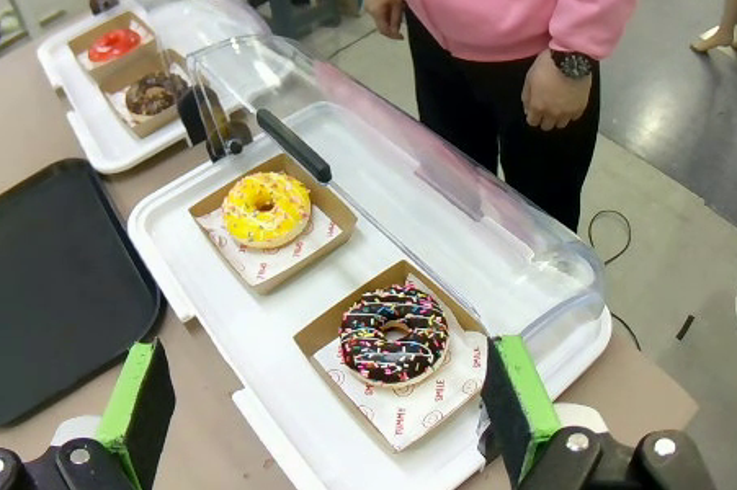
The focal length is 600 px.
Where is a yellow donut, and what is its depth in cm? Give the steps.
Location: (268, 203)
Endpoints: (223, 210), (309, 210)
Apparent size = 309 − 223 = 86 px
Actual size ≈ 9.1 cm
Distance = focal length × actual size / apparent size = 600 × 9.1 / 86 = 63.5 cm
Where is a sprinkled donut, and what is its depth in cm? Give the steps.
Location: (388, 361)
Endpoints: (341, 352), (446, 322)
Apparent size = √((446 − 341)² + (352 − 322)²) = 109 px
Actual size ≈ 9.4 cm
Distance = focal length × actual size / apparent size = 600 × 9.4 / 109 = 51.7 cm
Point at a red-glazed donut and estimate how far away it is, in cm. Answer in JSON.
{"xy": [111, 46], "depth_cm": 94.4}
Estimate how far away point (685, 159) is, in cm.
168.8
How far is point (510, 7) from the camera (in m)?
0.651
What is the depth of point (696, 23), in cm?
213.6
